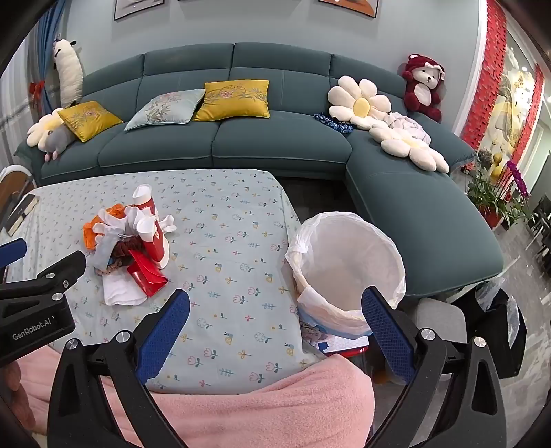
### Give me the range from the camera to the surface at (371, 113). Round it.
126 cm

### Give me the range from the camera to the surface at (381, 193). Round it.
75 cm

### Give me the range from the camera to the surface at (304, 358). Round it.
30 cm

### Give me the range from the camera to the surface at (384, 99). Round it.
122 cm

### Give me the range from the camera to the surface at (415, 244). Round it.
57 cm

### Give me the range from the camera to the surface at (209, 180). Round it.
58 cm

